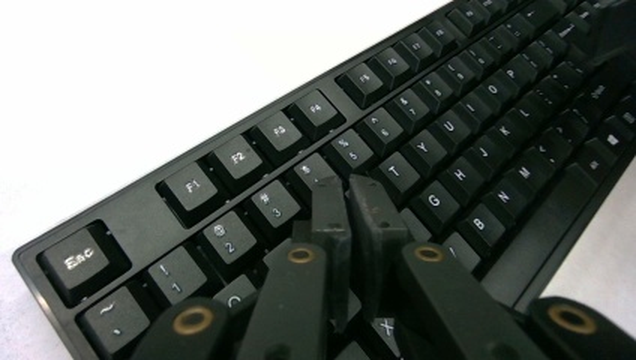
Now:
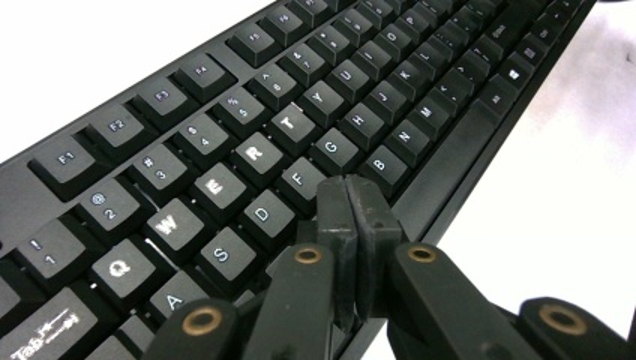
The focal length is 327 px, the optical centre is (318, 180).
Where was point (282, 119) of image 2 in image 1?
[389, 166]
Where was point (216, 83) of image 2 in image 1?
[328, 122]
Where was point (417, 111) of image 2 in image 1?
[516, 171]
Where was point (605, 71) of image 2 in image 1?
out of view
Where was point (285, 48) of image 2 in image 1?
[390, 91]
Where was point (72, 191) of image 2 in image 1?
[195, 218]
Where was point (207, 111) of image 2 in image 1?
[317, 149]
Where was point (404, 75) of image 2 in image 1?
[504, 131]
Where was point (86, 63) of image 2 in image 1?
[196, 83]
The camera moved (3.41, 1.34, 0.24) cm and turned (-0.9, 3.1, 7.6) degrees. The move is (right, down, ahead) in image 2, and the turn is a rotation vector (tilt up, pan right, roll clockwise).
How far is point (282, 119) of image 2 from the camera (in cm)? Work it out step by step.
In image 1: (389, 166)
Lens distortion: small
Corrected for the turn = (389, 166) rotated by (0.9, -3.1, -7.6) degrees = (368, 153)
Shift in x = 368 - 282 = 86 px
Pixels from centre = 368 - 318 = 50 px
Depth = (focal length * move right - pixels from centre * move ahead) / shift = (327 * 3.41 - 50 * 0.24) / 86 = (1115.07 - 12) / 86 = 1103.07 / 86 = 12.8 cm
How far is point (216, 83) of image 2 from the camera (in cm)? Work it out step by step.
In image 1: (328, 122)
Lens distortion: small
Corrected for the turn = (328, 122) rotated by (0.9, -3.1, -7.6) degrees = (302, 117)
Shift in x = 302 - 216 = 86 px
Pixels from centre = 302 - 318 = -16 px
Depth = (focal length * move right - pixels from centre * move ahead) / shift = (327 * 3.41 - (-16) * 0.24) / 86 = (1115.07 - (-3.84)) / 86 = 1118.91 / 86 = 13.0 cm
